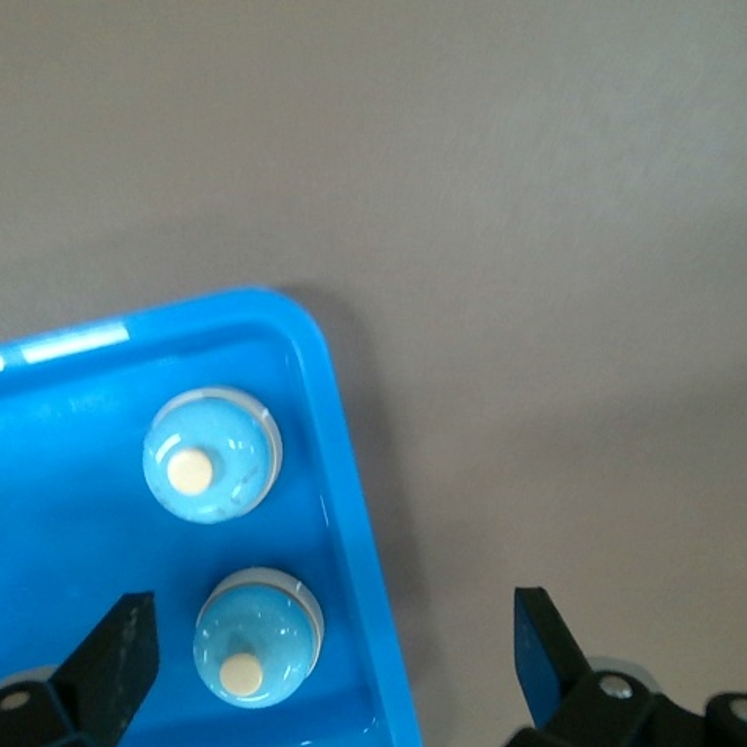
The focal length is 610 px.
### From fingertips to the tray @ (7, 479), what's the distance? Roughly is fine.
Distance from the fingertips to the tray: 23 centimeters.

